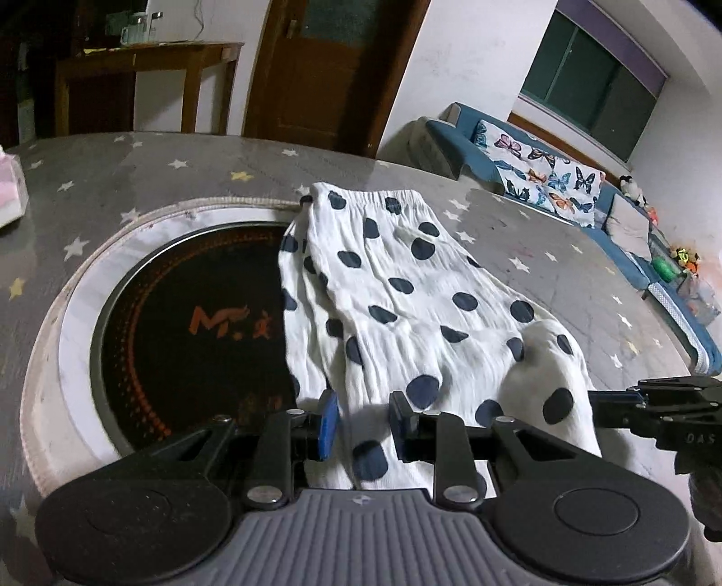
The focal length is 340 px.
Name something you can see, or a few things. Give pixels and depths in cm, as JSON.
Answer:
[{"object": "grey star-patterned table", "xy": [564, 280], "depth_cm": 37.1}, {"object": "blue sofa", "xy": [542, 171], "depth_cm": 182.4}, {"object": "round black hotplate", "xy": [190, 325], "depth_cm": 18.2}]

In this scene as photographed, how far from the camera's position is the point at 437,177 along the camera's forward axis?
0.480 m

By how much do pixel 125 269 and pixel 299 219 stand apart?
0.474ft

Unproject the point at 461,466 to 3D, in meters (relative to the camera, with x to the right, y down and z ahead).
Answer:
(0.023, 0.034, 0.069)

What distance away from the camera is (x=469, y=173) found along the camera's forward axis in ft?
4.109

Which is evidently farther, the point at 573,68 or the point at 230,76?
the point at 573,68

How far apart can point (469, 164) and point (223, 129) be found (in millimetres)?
1526

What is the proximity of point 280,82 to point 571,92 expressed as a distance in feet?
8.390

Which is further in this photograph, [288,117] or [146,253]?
[288,117]

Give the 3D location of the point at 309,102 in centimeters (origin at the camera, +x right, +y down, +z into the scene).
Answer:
(-34.6, -140.5, 184.9)

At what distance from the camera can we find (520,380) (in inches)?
7.23

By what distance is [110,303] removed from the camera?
171 millimetres

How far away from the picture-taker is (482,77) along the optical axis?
5.292 feet

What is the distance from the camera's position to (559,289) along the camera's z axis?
1.142 feet

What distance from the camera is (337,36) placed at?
1552 mm

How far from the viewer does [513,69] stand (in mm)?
1557

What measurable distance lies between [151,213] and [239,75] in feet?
6.351
